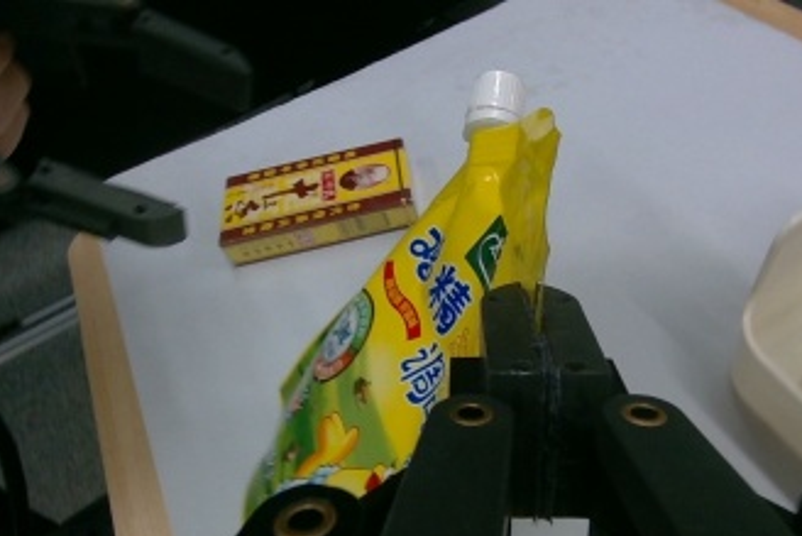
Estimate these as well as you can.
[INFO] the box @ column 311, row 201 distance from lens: 0.33 meters
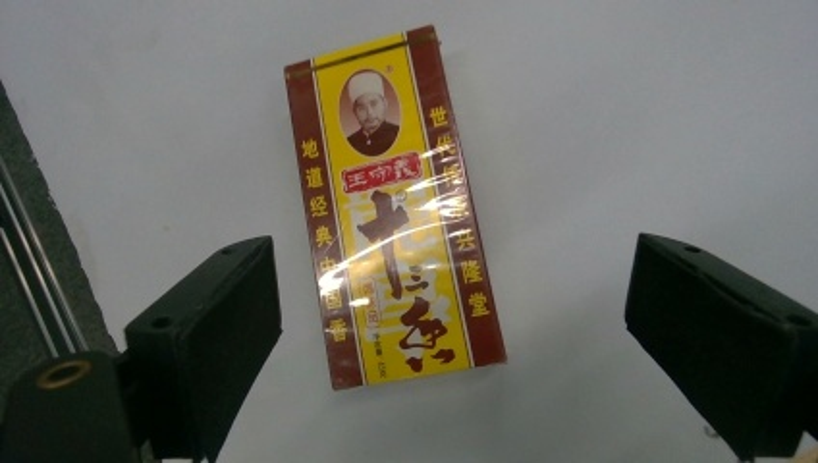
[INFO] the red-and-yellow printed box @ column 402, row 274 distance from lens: 0.14 meters
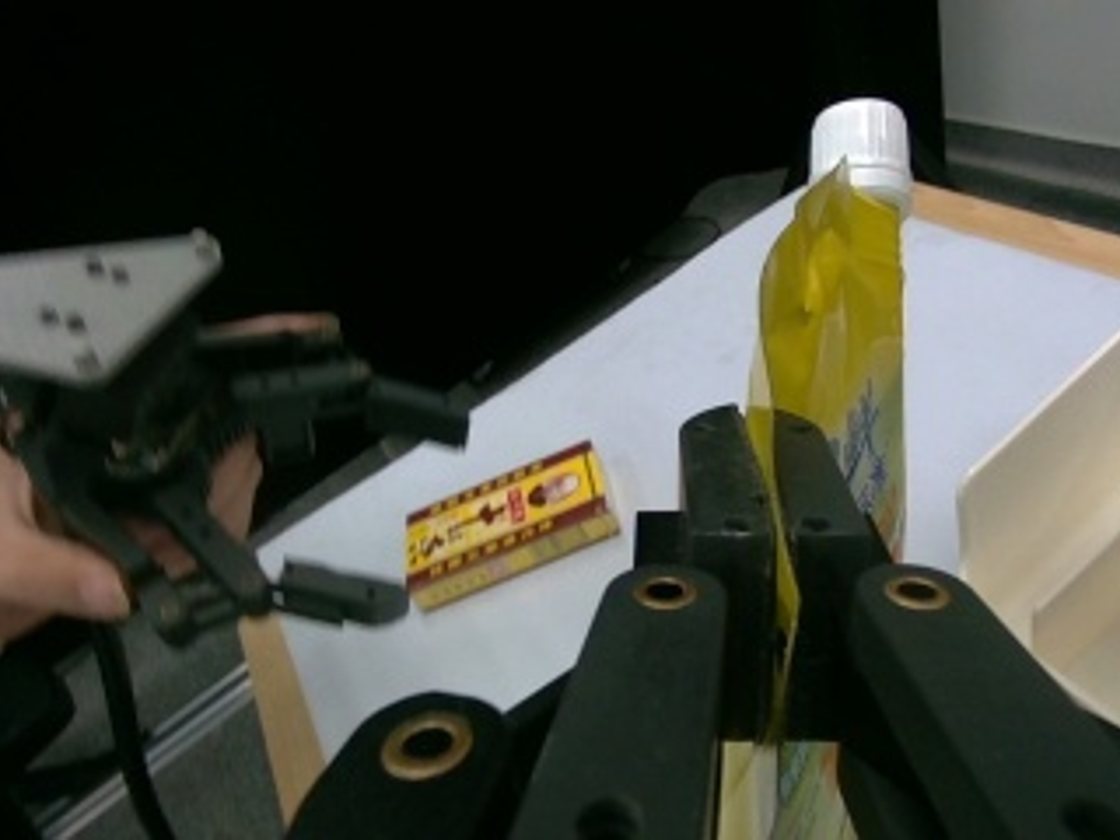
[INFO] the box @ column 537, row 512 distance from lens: 0.42 meters
